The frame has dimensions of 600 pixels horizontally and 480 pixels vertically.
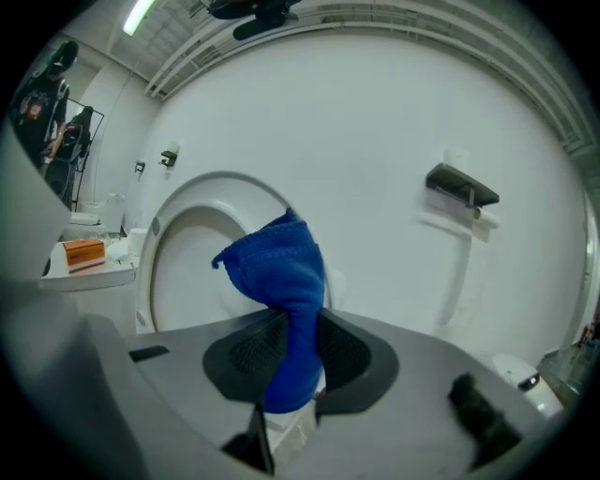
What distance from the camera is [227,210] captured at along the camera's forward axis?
15.5 centimetres

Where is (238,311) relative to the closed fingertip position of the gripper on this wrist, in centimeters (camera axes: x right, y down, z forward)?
(-6.4, 2.6, 3.3)

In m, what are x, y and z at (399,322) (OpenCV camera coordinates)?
(0.334, 0.280, 0.387)

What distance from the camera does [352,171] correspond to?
1.503 feet

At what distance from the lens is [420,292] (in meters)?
0.374

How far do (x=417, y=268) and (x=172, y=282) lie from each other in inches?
24.29

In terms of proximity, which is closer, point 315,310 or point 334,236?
point 315,310

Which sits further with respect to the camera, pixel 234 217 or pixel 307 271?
pixel 234 217

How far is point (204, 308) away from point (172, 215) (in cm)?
15.6

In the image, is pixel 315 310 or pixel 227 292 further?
pixel 227 292

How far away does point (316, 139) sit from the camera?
19.74 inches

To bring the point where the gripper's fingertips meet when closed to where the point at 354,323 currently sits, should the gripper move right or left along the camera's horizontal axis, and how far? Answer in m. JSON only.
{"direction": "right", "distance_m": 0.039}

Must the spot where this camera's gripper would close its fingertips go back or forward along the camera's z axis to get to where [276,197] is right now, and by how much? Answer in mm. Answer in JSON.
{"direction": "forward", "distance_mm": 37}

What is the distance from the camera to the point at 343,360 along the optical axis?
0.225 ft

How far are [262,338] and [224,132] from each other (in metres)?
0.990

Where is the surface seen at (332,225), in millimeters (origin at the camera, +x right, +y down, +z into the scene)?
(103, -51, 474)

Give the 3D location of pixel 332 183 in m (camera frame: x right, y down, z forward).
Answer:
(0.108, -0.205, 0.479)

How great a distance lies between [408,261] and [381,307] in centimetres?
18.0

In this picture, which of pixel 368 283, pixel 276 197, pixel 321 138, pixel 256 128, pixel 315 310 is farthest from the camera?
pixel 256 128

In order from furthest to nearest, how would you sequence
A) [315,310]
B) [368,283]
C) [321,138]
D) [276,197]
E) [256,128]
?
[256,128] > [321,138] > [368,283] > [276,197] > [315,310]

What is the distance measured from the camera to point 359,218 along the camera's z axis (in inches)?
17.67

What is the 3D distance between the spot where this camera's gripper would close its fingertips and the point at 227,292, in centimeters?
8.8

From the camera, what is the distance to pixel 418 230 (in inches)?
15.28

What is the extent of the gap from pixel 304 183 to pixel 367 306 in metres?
0.495

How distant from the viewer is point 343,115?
0.470 m

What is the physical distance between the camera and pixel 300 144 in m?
0.521

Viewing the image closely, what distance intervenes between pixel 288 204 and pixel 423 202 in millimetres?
496
